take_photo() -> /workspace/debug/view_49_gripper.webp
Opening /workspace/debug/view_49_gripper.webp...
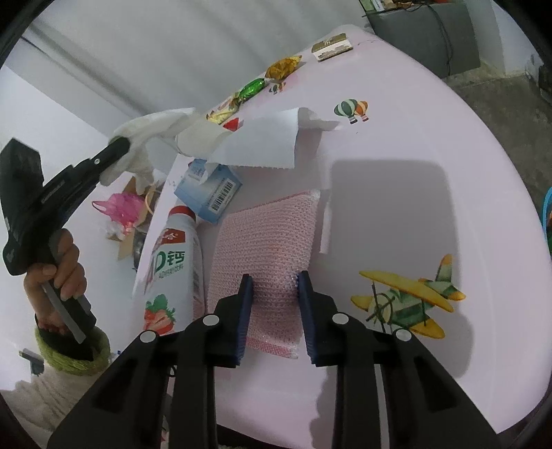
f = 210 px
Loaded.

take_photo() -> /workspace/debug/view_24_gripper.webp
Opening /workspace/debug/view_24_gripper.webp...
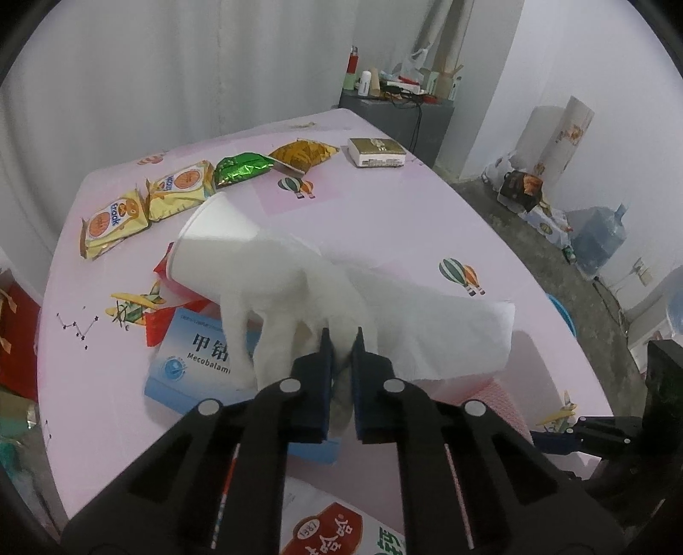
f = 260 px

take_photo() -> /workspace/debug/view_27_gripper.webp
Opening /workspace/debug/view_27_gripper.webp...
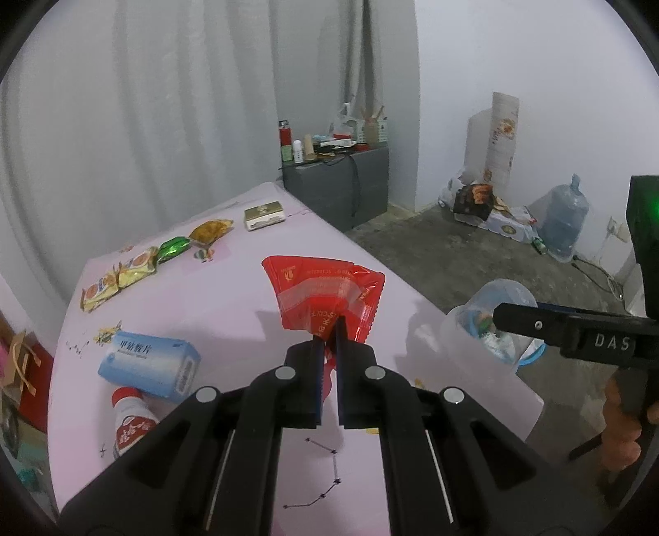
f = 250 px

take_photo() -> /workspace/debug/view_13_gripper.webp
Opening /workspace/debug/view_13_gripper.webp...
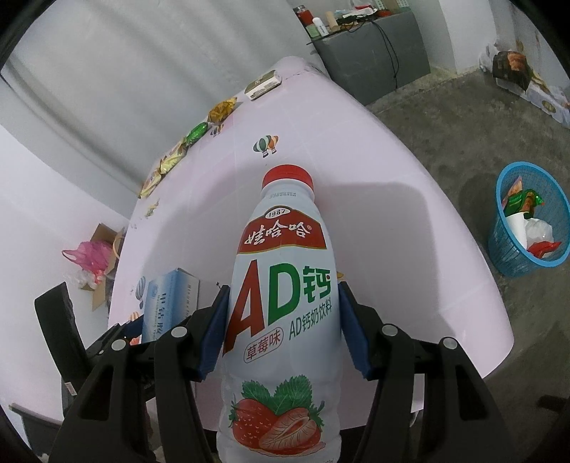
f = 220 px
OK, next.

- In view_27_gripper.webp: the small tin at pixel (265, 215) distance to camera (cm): 46.4
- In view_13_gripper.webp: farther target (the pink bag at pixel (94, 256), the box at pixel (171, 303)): pink bag
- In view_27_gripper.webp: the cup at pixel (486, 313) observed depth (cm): 15.2
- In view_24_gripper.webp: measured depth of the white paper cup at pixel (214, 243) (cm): 14.0
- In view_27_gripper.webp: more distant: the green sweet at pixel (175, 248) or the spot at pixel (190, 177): spot at pixel (190, 177)
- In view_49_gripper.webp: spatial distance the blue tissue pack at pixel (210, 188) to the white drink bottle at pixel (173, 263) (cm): 9.8
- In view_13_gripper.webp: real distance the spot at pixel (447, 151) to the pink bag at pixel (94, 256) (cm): 180.1
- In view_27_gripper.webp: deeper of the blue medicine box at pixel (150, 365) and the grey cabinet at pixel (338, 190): grey cabinet
